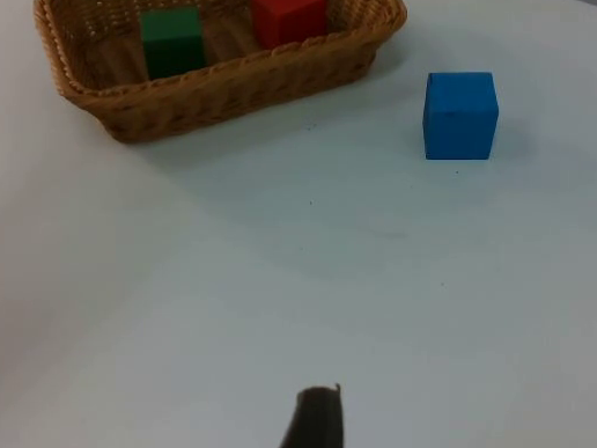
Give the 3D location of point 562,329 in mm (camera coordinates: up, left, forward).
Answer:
(-68, -170, 454)

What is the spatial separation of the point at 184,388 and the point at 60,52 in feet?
0.975

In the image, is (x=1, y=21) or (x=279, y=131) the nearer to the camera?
(x=279, y=131)

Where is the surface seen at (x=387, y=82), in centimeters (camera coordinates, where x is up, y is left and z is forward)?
(12.6, -7.9, 63.6)

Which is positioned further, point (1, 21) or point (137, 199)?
point (1, 21)

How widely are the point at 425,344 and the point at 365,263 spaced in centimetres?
7.6

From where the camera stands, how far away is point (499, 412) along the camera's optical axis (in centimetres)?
41.6

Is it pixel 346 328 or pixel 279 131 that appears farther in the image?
pixel 279 131

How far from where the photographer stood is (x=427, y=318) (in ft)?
1.519

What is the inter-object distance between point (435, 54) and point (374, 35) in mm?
108

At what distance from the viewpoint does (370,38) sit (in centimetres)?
57.8

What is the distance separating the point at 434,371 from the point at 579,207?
18.4 centimetres

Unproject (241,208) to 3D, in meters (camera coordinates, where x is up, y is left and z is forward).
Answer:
(0.011, 0.044, 0.537)

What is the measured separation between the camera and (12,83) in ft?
2.142

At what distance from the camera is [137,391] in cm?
43.4

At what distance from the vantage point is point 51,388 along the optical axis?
43.8 centimetres

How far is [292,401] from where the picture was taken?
42.6 centimetres

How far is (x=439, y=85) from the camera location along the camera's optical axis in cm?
55.0

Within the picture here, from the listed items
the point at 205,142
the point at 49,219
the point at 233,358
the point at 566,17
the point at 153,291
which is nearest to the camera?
the point at 233,358

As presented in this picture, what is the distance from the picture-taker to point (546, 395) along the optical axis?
423mm

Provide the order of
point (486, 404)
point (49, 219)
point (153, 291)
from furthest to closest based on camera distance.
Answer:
1. point (49, 219)
2. point (153, 291)
3. point (486, 404)

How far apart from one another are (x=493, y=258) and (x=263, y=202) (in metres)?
0.175

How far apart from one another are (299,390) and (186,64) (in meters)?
0.304
